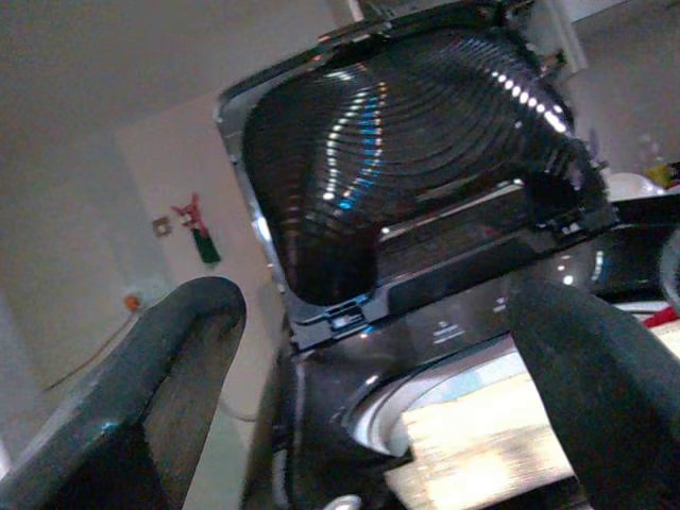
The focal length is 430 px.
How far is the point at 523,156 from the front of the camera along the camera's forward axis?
598 mm

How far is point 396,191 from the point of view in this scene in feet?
1.936

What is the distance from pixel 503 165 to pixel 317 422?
0.418 m

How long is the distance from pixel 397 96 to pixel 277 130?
0.595 feet

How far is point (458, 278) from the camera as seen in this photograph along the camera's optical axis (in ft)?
1.992

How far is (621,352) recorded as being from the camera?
0.066 m

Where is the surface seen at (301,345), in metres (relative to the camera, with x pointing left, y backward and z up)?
(0.058, -0.600, -0.125)

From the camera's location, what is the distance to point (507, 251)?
60.8cm

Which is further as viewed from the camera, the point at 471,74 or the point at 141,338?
the point at 471,74

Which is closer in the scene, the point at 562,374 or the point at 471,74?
the point at 562,374

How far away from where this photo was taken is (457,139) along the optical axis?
59.8 centimetres

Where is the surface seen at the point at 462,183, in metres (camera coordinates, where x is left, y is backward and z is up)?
(-0.164, -0.594, 0.100)

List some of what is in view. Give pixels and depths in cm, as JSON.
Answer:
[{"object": "beige cloth", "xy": [490, 452], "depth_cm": 24.1}]

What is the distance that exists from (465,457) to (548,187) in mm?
477

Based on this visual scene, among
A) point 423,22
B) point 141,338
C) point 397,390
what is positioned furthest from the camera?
point 423,22

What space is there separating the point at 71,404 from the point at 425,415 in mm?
266

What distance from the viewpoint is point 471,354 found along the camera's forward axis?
1.915 feet

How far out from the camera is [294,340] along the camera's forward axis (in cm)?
60.3
